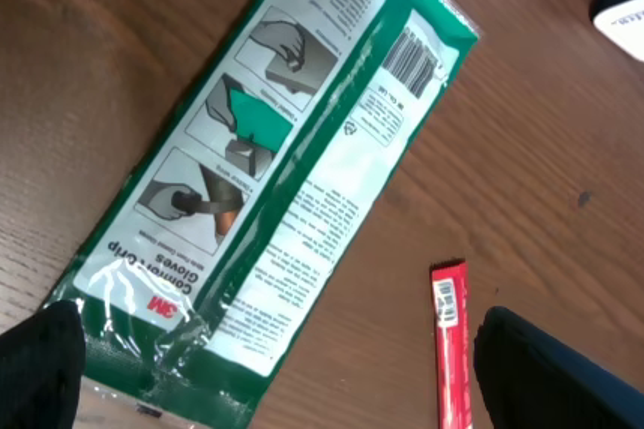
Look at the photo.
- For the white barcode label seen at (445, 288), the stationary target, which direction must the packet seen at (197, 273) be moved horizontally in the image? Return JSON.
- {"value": "right"}
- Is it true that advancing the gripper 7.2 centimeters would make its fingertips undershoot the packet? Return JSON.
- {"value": true}
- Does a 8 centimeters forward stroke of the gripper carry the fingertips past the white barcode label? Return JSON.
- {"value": false}
